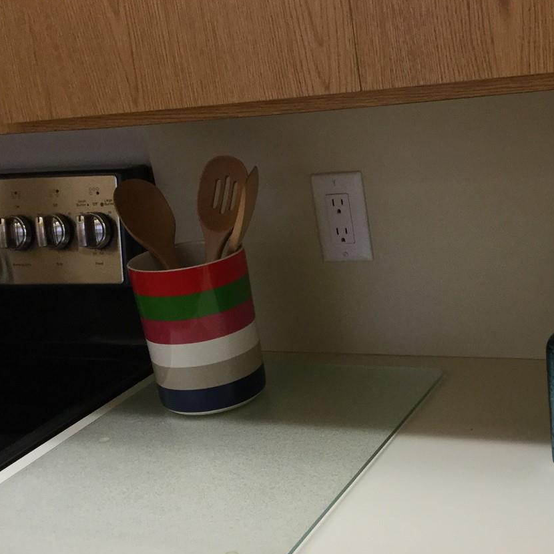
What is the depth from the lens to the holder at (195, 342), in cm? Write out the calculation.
Opposite edges: (186, 266), (209, 414)
Actual size across the view ~ 18.9 cm
Size in pixels = sqrt((209 - 186)**2 + (414 - 266)**2) = 150 px
Focal length ~ 960 px
Distance from the camera = focal length * actual size / size in pixels = 960 * 18.9 / 150 = 121.0 cm
